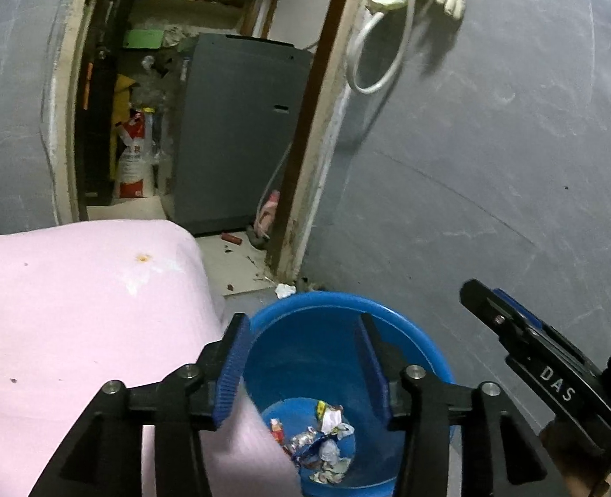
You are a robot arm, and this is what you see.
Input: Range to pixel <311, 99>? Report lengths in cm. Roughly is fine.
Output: The camera is 74cm from pixel <311, 99>.
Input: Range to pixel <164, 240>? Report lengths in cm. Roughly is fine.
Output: The camera is 24cm from pixel <164, 240>.
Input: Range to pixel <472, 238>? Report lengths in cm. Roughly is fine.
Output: The camera is 53cm from pixel <472, 238>.
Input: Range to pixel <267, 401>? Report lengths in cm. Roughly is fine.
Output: The camera is 44cm from pixel <267, 401>.
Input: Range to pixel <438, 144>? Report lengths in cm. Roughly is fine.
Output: The camera is 57cm from pixel <438, 144>.
